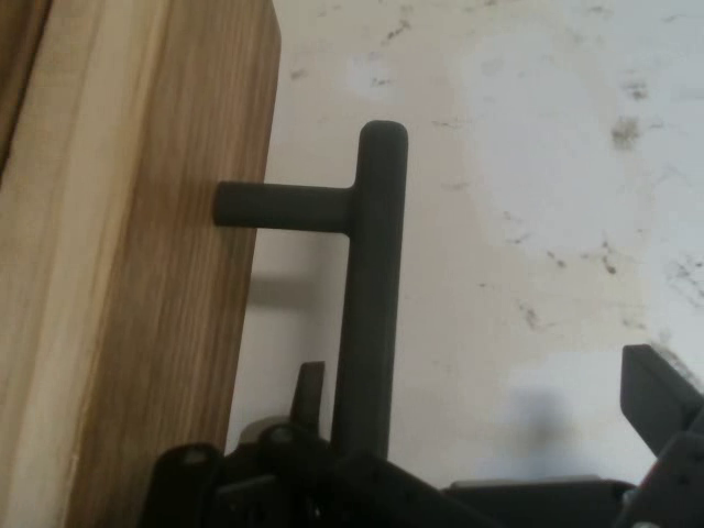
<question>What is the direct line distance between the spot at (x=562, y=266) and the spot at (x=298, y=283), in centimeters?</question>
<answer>approx 10.0 cm</answer>
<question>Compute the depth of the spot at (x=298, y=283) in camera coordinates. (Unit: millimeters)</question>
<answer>255 mm or so.</answer>
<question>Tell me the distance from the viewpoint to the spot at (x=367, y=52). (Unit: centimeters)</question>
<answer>Approximately 28.6 cm.</answer>
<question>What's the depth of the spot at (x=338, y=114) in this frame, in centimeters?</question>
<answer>I'd estimate 27.7 cm.</answer>
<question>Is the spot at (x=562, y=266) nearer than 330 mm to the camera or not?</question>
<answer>Yes.</answer>
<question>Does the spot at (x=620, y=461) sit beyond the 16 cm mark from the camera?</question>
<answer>Yes.</answer>
